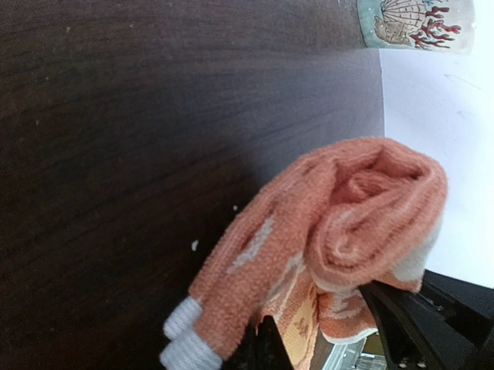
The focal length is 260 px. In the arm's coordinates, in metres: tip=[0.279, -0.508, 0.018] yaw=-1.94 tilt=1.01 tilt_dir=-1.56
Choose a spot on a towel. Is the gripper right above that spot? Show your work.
Towel: at (347, 219)
Where the gripper would land: (235, 318)
Error right in the image ≈ 0.011 m
Error up in the image ≈ 0.045 m
Image right, in the arm's axes = (cos(yaw), sin(yaw)) = (cos(-1.94), sin(-1.94)) = (-0.361, -0.933)
Image up, in the arm's axes = (-sin(yaw), cos(yaw)) = (0.933, -0.361)
Move = error right × image right + error up × image up = 0.011 × (-0.361, -0.933) + 0.045 × (0.933, -0.361) = (0.038, -0.027) m
Target = tip + move = (0.279, -0.508) + (0.038, -0.027) = (0.317, -0.535) m
Length of the move = √(0.038² + (-0.027)²) = 0.047 m
Lined up (within 0.02 m)? 0.047 ≥ 0.02, so no
